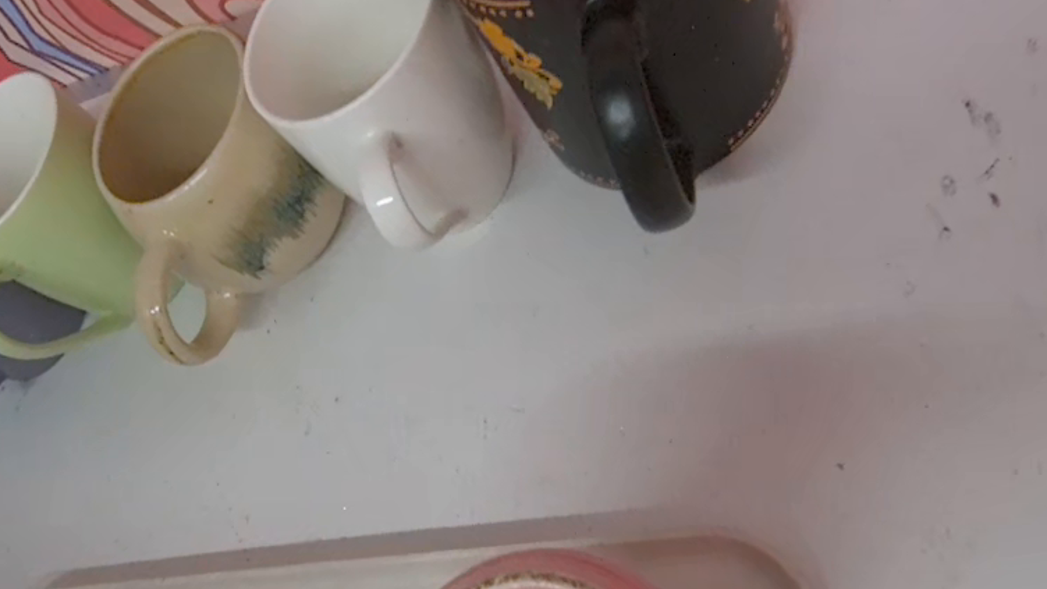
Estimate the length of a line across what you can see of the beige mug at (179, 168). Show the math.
Actual span ≈ 10.9 cm
Opposite edges: (121, 80), (261, 290)
Apparent span = √((261 − 121)² + (290 − 80)²) = 252 px
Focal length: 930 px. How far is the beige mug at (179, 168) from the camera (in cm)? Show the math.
Depth = focal length × actual span ÷ apparent span = 930 × 10.9 ÷ 252 = 40.2 cm
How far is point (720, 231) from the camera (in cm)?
34.9
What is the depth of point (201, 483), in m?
0.439
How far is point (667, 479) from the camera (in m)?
0.329
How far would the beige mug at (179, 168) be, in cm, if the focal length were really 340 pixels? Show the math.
Depth = focal length × actual span ÷ apparent span = 340 × 10.9 ÷ 252 = 14.7 cm
